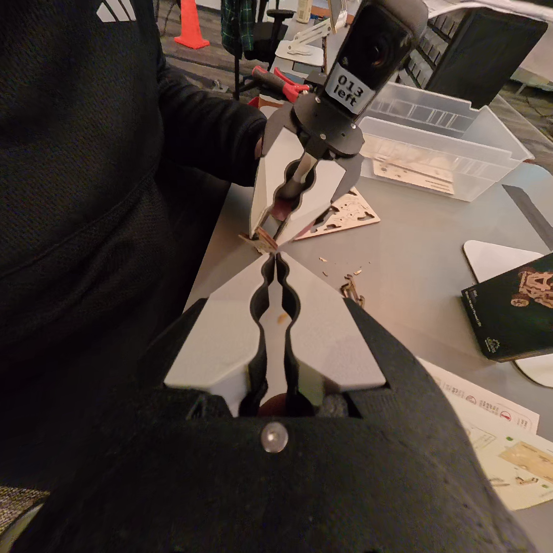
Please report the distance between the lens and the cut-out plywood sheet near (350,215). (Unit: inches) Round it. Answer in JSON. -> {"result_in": 15}
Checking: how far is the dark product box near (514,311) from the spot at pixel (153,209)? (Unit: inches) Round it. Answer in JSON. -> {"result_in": 16}
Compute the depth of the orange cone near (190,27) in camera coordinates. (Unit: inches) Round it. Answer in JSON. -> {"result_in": 101}
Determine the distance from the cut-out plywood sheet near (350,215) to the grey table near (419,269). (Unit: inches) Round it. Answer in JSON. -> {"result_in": 5}
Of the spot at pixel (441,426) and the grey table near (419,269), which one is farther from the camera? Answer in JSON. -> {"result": "grey table near (419,269)"}
